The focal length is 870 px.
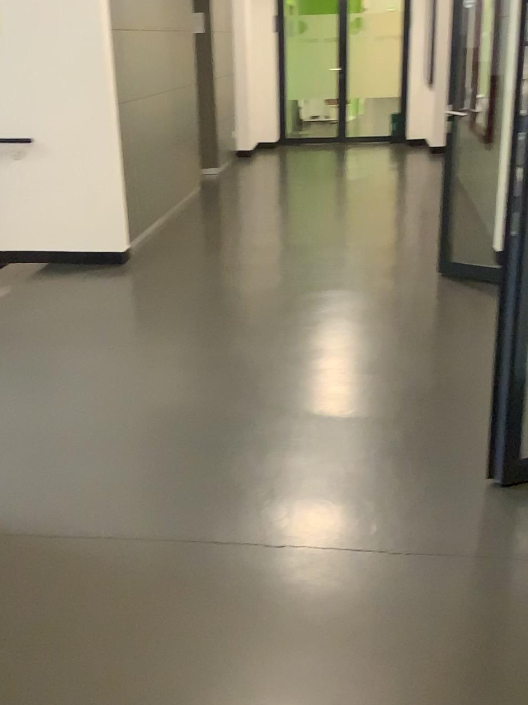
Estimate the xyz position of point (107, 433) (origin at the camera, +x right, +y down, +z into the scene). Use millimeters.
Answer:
(-639, 331, 3549)

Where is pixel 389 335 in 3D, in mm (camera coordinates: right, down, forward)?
(665, -90, 4607)

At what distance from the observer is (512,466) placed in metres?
3.04

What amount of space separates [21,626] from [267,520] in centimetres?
86

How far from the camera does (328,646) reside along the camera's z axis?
7.50ft

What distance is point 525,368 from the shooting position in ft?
12.4

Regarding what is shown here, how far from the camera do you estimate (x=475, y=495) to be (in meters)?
3.02

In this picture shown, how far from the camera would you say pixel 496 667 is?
2198 mm

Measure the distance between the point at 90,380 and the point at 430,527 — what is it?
6.32ft

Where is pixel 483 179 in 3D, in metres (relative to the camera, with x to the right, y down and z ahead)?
(1.04, -0.82, 4.12)

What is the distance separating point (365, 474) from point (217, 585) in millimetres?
834

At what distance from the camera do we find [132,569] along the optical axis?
2635mm

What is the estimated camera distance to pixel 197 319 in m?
4.97

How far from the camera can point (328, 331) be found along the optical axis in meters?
4.69

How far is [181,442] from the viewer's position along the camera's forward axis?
346 centimetres
